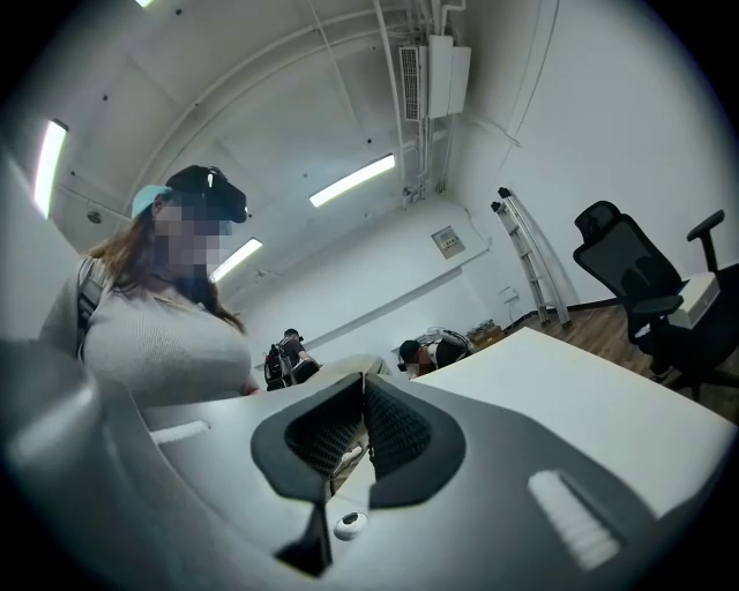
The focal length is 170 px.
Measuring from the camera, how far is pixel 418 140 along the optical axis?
6.307ft

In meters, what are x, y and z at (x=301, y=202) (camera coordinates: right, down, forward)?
(-0.977, -1.313, 2.391)

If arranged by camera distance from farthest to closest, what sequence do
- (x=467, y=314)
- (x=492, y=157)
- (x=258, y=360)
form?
(x=258, y=360) > (x=467, y=314) > (x=492, y=157)

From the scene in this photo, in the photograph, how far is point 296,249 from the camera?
3131mm

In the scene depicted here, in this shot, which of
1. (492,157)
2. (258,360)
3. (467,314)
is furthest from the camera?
(258,360)

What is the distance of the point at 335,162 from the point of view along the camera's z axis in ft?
6.694

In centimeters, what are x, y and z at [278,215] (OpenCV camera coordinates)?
(-133.9, -113.3, 238.6)

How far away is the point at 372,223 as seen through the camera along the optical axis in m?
3.146

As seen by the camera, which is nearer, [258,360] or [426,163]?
[426,163]

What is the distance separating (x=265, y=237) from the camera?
8.466 ft

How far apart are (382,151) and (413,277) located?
1995 millimetres

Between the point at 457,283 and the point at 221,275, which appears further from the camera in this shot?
the point at 457,283

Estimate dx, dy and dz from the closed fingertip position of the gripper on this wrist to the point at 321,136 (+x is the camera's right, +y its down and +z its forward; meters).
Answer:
(-0.532, -1.879, 1.553)

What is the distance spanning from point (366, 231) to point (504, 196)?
2.238 meters

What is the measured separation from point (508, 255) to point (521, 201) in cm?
91.0

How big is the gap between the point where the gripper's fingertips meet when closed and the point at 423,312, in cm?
278.6

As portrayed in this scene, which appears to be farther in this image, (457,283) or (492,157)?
(457,283)

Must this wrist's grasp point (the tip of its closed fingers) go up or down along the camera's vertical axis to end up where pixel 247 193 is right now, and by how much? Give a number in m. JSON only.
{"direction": "up", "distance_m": 1.309}

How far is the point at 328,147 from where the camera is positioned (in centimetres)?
181.6

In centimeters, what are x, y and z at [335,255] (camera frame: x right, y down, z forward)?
(-58.6, -63.4, 319.9)

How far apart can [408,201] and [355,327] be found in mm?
2452

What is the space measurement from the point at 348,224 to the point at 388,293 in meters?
1.493

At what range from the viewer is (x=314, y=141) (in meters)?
1.680

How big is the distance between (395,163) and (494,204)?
1.553 meters

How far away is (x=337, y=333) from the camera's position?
2.974 m

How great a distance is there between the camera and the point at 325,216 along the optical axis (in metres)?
2.783

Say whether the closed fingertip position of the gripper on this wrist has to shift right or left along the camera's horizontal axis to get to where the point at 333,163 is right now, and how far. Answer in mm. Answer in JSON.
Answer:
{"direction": "left", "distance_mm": 447}
